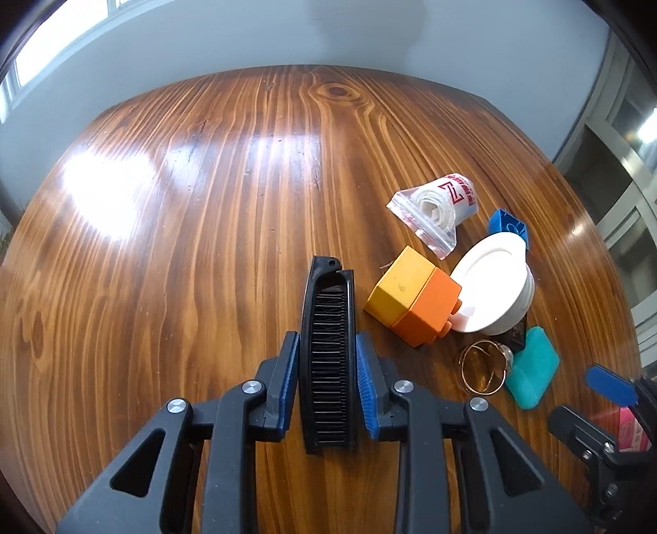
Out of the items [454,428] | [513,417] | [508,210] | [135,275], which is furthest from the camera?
[508,210]

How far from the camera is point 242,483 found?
0.040 metres

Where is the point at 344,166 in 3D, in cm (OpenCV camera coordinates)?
(1.8, -9.4, 20.7)

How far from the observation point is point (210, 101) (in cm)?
28.0

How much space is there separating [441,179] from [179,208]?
0.200 meters

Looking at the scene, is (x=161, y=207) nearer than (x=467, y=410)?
No

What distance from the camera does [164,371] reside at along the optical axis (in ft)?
0.379

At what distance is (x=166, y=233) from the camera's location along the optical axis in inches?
6.34

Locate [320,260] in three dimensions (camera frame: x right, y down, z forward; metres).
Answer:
(-0.002, -0.008, 0.139)

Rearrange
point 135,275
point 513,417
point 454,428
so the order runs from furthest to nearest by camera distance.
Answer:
point 135,275 → point 513,417 → point 454,428

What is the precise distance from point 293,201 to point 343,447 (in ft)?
0.537

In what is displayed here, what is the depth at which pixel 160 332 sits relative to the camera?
0.127m

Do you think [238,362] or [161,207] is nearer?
[238,362]

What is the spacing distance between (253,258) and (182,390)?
0.301 ft

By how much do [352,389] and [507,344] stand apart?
9.9 centimetres

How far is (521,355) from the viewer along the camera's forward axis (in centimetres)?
11.8

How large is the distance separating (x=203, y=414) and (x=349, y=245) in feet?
0.430

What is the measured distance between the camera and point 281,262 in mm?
156

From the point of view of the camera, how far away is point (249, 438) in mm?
59

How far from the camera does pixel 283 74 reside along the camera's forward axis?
34.6cm

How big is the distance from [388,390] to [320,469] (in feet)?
0.223

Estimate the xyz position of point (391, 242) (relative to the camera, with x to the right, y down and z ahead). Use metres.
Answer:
(0.046, -0.021, 0.169)

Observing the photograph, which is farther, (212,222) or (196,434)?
(212,222)
